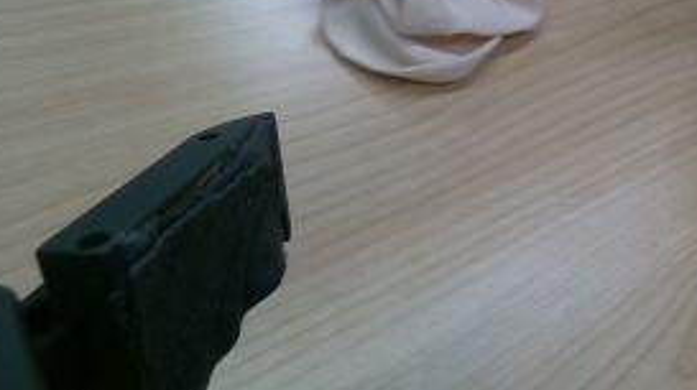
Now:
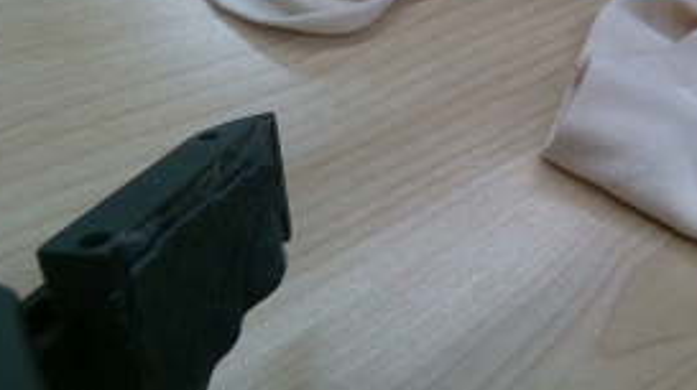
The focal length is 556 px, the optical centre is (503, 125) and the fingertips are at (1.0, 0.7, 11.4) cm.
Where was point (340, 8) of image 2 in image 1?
[446, 61]
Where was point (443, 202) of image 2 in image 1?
[537, 234]
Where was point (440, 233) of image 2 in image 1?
[536, 261]
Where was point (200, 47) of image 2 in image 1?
[325, 91]
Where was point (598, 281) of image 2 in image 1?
[673, 310]
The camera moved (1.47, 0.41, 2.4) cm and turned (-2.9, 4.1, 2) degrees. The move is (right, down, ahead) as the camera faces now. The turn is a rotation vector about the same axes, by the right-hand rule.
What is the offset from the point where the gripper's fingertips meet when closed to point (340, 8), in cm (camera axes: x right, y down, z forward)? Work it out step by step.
Same point in image 1: (446, 61)
Lens distortion: small
Corrected for the turn = (446, 61) rotated by (2.9, -4.1, -2) degrees = (402, 34)
Parallax in x = 402 − 340 = 62 px
Pixels from centre = 402 − 503 = -101 px
Depth = (focal length × move right − pixels from centre × move ahead) / parallax = (556 × 1.47 − (-101) × 2.4) / 62 = (817.32 − (-242.4)) / 62 = 1059.72 / 62 = 17.1 cm
Right of the camera = (x − centre x) × depth / focal length = (340 − 503) × 17.1 / 556 = -5.0 cm
Down from the camera = (y − centre y) × depth / focal length = (8 − 125) × 17.1 / 556 = -3.6 cm
From the fingertips = (right, down, depth) − fingertips = (-5.0, -3.6, 17.1) − (1.0, 0.7, 11.4) = (-6.0, -4.3, 5.7) cm
Between the fingers? no
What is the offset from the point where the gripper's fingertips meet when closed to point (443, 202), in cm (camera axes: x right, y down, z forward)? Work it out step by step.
Same point in image 1: (537, 234)
Lens distortion: small
Corrected for the turn = (537, 234) rotated by (2.9, -4.1, -2) degrees = (500, 204)
Parallax in x = 500 − 443 = 57 px
Pixels from centre = 500 − 503 = -3 px
Depth = (focal length × move right − pixels from centre × move ahead) / parallax = (556 × 1.47 − (-3) × 2.4) / 57 = (817.32 − (-7.2)) / 57 = 824.52 / 57 = 14.5 cm
Right of the camera = (x − centre x) × depth / focal length = (443 − 503) × 14.5 / 556 = -1.6 cm
Down from the camera = (y − centre y) × depth / focal length = (202 − 125) × 14.5 / 556 = 2.0 cm
From the fingertips = (right, down, depth) − fingertips = (-1.6, 2.0, 14.5) − (1.0, 0.7, 11.4) = (-2.6, 1.3, 3.1) cm
Between the fingers? no
